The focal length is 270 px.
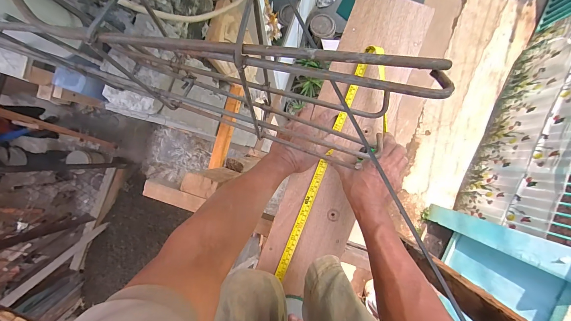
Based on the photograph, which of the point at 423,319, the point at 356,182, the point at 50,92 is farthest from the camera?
the point at 50,92

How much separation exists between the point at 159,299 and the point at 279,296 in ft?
0.866

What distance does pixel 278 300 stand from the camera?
1.374ft

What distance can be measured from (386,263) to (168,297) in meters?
0.279

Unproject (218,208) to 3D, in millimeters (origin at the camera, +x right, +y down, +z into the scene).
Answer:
(-76, 54, 301)

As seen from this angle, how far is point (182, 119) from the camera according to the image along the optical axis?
626 mm

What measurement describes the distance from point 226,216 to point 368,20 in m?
0.454

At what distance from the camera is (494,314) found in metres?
0.370

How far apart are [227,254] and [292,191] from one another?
0.235 metres

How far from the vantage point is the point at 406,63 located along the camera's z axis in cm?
22.0

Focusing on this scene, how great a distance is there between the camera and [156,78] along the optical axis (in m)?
0.505

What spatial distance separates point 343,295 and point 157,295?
172 mm

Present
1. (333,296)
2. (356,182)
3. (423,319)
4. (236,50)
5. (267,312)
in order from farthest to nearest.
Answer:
1. (356,182)
2. (267,312)
3. (423,319)
4. (333,296)
5. (236,50)

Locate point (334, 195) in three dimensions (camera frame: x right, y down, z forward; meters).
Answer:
(0.093, 0.067, 0.510)

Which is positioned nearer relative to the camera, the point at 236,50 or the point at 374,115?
the point at 236,50

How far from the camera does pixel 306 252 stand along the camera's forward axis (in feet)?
1.677

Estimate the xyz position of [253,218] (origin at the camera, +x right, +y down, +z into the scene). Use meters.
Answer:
(-0.043, 0.077, 0.354)

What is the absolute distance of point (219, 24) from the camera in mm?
624

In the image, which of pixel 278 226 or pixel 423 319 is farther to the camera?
pixel 278 226

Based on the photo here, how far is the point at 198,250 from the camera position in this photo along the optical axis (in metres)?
0.256

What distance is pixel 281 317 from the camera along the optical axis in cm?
41.3

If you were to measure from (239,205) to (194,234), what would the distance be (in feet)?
0.255

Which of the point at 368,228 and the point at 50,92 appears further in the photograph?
the point at 50,92
